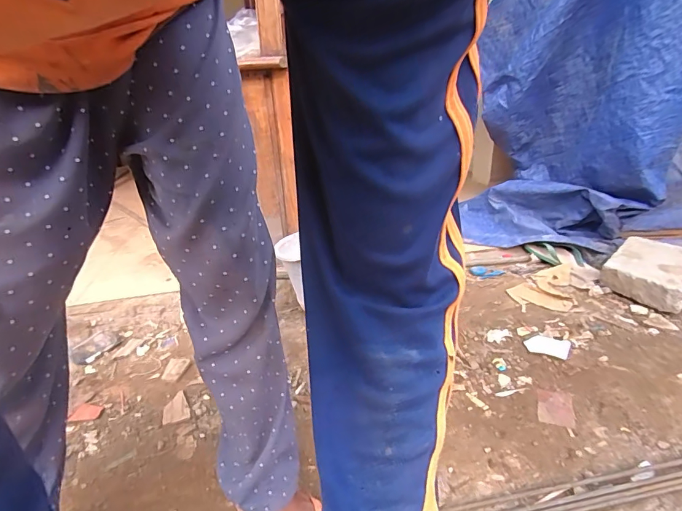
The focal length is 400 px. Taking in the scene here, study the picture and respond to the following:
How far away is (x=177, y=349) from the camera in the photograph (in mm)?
1066

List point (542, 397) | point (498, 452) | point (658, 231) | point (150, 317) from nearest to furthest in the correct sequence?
point (498, 452)
point (542, 397)
point (150, 317)
point (658, 231)

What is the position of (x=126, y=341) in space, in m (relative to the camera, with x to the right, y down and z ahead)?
(-0.601, 0.240, 1.108)

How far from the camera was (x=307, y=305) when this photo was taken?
27.8 cm

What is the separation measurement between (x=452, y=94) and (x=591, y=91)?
4.524ft

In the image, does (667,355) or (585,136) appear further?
(585,136)

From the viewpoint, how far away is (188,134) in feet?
1.404

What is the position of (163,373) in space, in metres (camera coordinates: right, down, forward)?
(-0.440, 0.294, 0.983)

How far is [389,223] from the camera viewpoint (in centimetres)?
21.9

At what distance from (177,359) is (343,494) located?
2.859 ft

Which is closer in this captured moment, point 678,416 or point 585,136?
point 678,416

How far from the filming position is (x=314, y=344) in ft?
0.893

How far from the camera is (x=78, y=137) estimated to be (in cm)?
41.9

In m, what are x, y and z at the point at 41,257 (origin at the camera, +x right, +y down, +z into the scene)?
(-0.320, 0.002, 0.422)

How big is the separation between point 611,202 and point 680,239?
398mm

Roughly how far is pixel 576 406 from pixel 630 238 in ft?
2.555

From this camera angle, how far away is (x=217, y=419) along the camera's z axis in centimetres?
85.6

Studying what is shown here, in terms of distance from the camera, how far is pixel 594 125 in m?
1.254

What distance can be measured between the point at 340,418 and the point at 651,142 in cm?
134.0

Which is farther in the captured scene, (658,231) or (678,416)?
(658,231)

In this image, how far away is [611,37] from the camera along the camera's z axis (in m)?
1.199

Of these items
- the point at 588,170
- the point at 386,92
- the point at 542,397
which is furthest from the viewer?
the point at 588,170

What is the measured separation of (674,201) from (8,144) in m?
1.898
